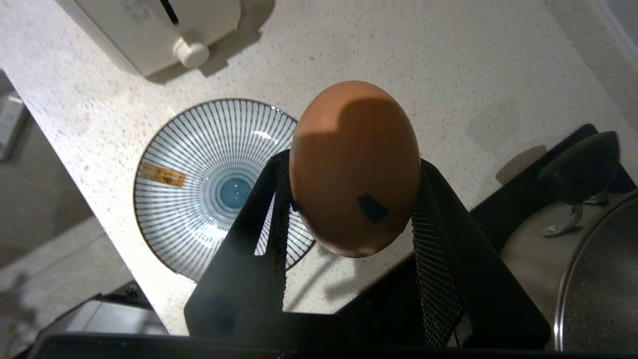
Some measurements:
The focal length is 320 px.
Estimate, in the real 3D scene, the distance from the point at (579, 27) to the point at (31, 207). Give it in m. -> 1.460 m
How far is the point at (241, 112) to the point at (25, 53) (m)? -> 0.224 m
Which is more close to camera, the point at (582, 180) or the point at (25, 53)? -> the point at (582, 180)
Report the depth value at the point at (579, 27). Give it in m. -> 0.390 m
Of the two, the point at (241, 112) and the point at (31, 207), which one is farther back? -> the point at (31, 207)
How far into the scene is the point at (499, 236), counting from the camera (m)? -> 0.341 m
